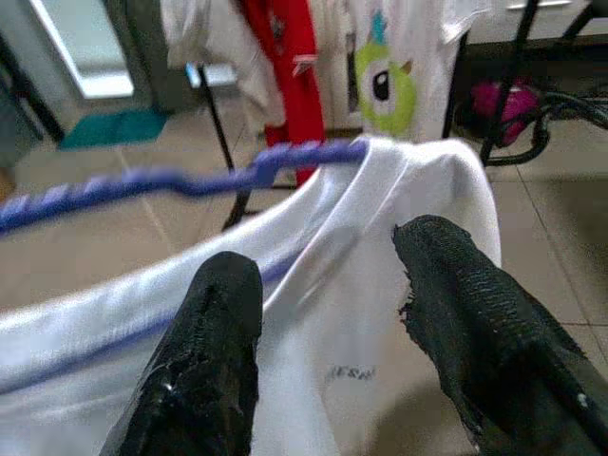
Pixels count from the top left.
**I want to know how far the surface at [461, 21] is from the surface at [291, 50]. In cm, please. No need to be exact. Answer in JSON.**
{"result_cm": 34}

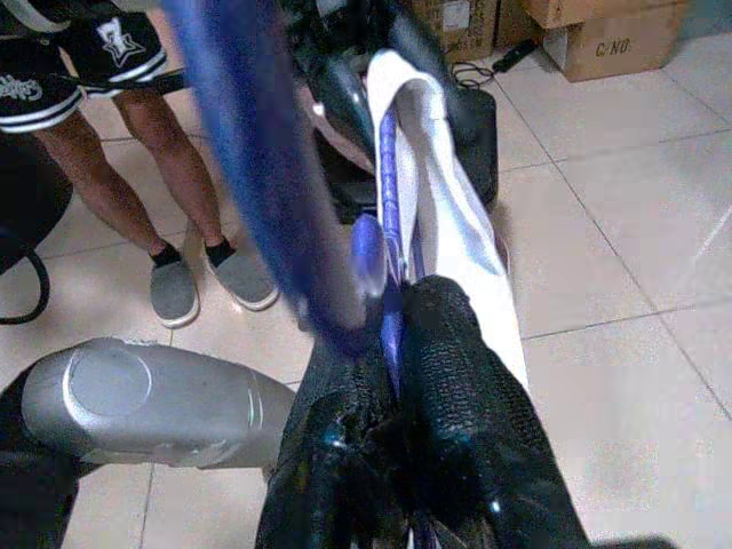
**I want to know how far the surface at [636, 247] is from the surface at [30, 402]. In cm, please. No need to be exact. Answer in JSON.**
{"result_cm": 117}

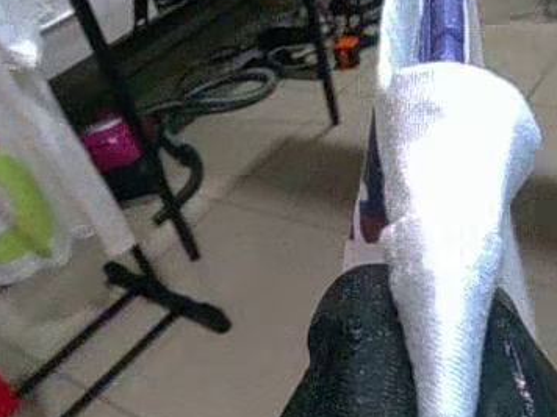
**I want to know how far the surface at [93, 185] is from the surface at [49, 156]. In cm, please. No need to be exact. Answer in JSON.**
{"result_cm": 8}

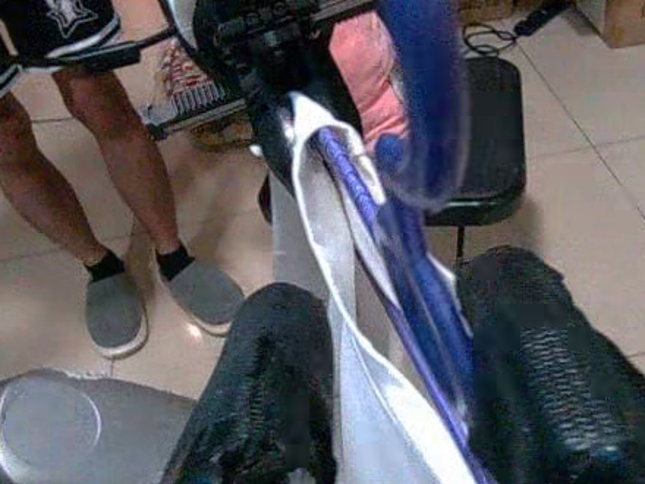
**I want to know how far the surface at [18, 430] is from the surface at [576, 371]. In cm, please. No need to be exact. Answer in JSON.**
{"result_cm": 33}

